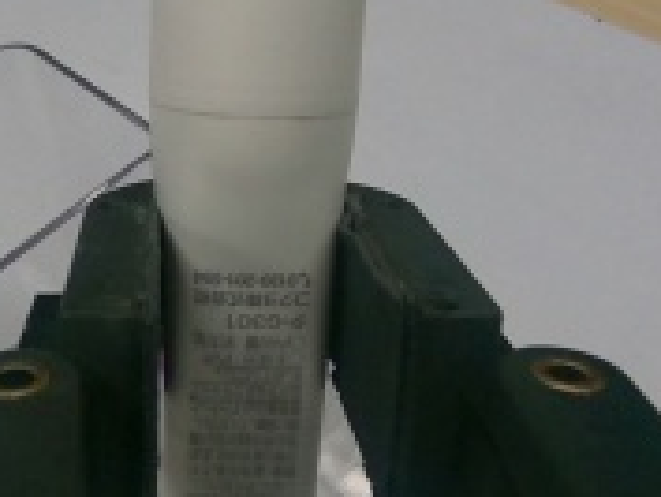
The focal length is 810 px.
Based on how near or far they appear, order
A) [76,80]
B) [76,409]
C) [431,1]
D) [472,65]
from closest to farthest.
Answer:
[76,409], [76,80], [472,65], [431,1]

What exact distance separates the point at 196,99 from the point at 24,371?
34 millimetres

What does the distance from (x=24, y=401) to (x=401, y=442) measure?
0.036 m

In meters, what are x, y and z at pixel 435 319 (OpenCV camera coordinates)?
(0.009, 0.006, 0.077)

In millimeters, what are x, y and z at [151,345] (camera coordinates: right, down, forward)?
(-17, 9, 74)

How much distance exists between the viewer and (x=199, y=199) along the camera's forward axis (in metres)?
0.089

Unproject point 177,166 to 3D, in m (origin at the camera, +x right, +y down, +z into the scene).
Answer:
(-0.017, -0.009, 0.089)

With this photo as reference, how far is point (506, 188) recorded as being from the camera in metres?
0.287

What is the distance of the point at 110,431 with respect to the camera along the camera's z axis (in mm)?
74

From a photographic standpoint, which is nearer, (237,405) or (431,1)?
(237,405)

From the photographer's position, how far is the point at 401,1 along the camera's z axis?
13.64 inches

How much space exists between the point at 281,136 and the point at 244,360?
0.026m

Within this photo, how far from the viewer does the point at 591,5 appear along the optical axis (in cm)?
38.7

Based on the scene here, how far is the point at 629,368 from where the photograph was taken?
249 millimetres

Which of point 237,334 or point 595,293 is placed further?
point 595,293

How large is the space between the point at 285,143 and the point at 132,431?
0.034 m

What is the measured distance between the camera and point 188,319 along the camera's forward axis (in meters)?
0.093

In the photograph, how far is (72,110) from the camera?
0.162 meters

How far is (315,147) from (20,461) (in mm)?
46

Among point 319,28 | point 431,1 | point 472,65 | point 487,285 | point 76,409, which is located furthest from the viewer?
point 431,1

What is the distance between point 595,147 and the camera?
302mm

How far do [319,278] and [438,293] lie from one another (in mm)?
17
